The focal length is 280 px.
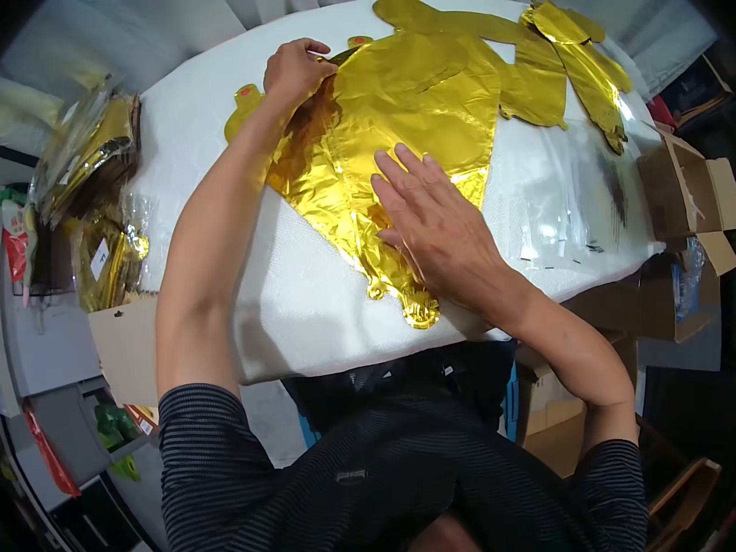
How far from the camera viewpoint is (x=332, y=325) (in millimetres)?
322

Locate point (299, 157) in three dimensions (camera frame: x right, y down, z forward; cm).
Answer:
(-9.1, -16.0, 34.9)

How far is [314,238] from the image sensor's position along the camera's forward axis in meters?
0.324

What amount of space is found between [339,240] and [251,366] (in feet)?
0.623

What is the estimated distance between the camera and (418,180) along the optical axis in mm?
250

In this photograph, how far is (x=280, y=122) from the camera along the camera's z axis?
26.4 centimetres

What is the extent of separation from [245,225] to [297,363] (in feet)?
0.561

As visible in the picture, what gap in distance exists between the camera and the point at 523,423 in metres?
0.587

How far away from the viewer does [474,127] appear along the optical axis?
318 millimetres

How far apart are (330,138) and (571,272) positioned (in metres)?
0.361

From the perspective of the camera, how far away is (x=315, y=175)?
32.8 centimetres

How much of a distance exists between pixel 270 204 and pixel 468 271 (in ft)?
0.797

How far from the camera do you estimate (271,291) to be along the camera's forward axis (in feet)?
1.069

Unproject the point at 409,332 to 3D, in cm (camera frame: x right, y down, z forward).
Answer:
(4.7, 6.4, 31.7)

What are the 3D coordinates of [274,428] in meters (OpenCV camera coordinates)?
(-0.410, 0.659, 1.059)

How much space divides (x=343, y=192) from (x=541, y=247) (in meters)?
0.255

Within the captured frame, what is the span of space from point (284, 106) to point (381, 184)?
0.459 ft

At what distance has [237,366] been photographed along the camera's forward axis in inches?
12.75
